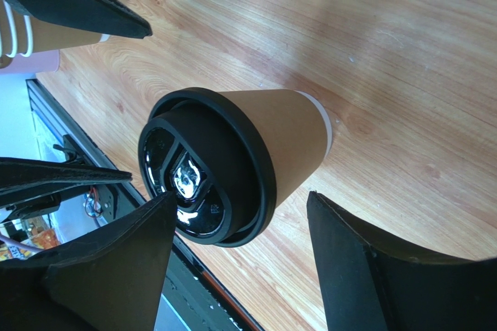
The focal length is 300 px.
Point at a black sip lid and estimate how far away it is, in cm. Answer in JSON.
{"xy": [205, 161], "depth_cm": 12.6}
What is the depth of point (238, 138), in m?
0.132
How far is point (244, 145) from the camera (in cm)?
13.1
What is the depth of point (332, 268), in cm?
10.6
